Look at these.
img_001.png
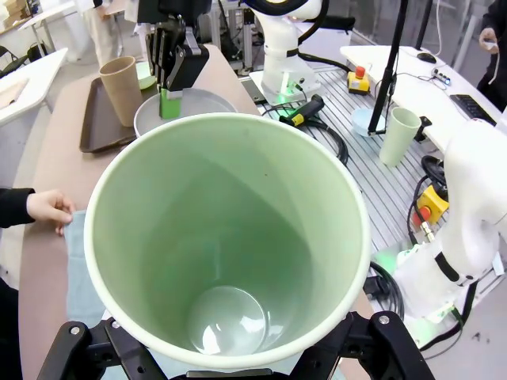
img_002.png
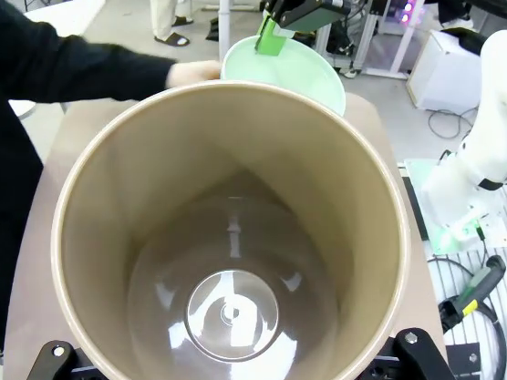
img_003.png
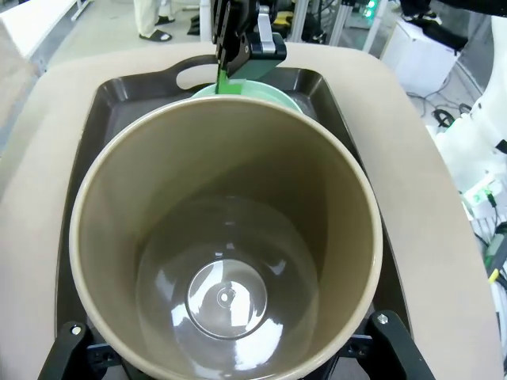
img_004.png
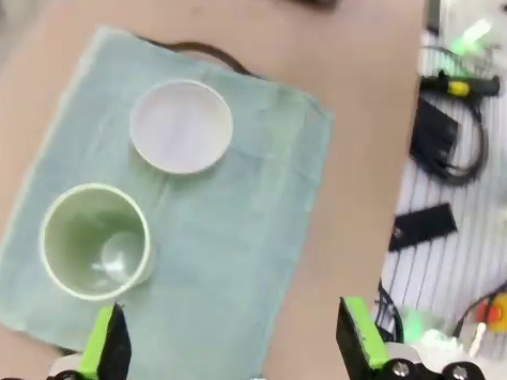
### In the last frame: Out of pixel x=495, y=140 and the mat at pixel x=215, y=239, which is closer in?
Between pixel x=495, y=140 and the mat at pixel x=215, y=239, the one closer to the camera is the mat at pixel x=215, y=239.

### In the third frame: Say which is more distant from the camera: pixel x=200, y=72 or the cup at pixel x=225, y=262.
Of pixel x=200, y=72 and the cup at pixel x=225, y=262, the one with the larger depth is pixel x=200, y=72.

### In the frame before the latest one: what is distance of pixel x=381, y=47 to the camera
The distance from the camera to pixel x=381, y=47 is 2.04 meters.

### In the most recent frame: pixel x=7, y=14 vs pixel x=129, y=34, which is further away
Of pixel x=7, y=14 and pixel x=129, y=34, the camera is farther from pixel x=7, y=14.

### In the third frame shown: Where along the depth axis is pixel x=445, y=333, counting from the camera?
Pixel x=445, y=333 lies at roughly 0.22 meters from the camera.

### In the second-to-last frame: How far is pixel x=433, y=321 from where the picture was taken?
The distance between the camera and pixel x=433, y=321 comes out to 0.23 meters.

